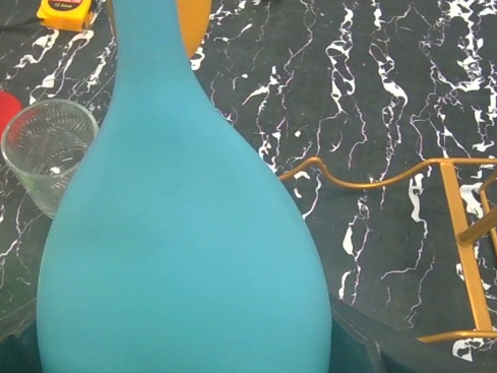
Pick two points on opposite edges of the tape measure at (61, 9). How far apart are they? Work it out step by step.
Real size ≈ 5.9 cm
Endpoints: (39, 9), (90, 9)
Size in the image = 90 − 39 = 51 px
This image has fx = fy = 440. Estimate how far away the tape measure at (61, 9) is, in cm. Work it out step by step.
Depth = focal length × real size / size in the image = 440 × 5.9 / 51 = 50.9 cm
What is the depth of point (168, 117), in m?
0.07
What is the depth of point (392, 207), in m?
0.41
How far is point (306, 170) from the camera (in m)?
0.42
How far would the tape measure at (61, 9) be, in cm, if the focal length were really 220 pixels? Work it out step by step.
Depth = focal length × real size / size in the image = 220 × 5.9 / 51 = 25.5 cm
